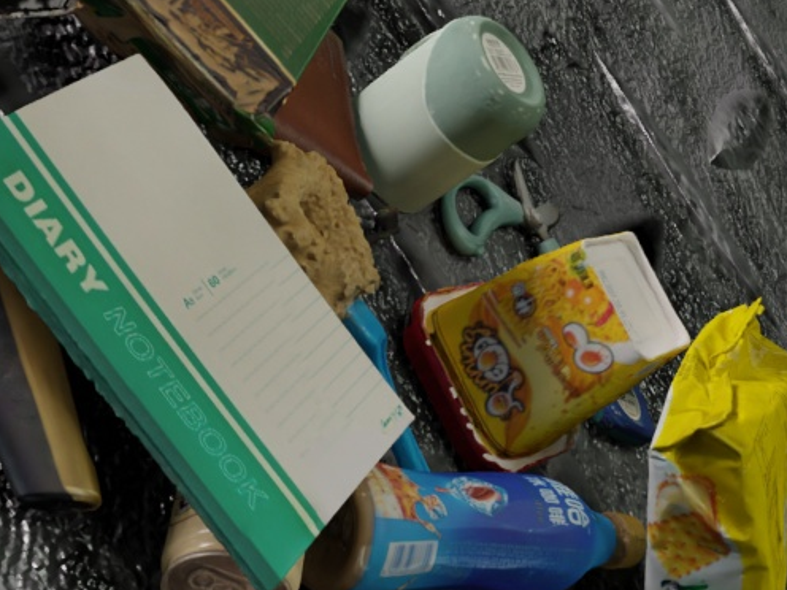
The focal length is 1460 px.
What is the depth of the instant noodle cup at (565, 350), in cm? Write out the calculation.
Edges: (431, 404), (662, 289)
Actual size ≈ 14.8 cm
Apparent size = sqrt((662 - 431)^2 + (404 - 289)^2) = 258 px
Depth = focal length * actual size / apparent size = 1460 * 14.8 / 258 = 83.8 cm
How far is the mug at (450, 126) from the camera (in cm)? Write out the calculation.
Edges: (367, 169), (526, 49)
Actual size ≈ 12.3 cm
Apparent size = sqrt((526 - 367)^2 + (169 - 49)^2) = 199 px
Depth = focal length * actual size / apparent size = 1460 * 12.3 / 199 = 90.2 cm
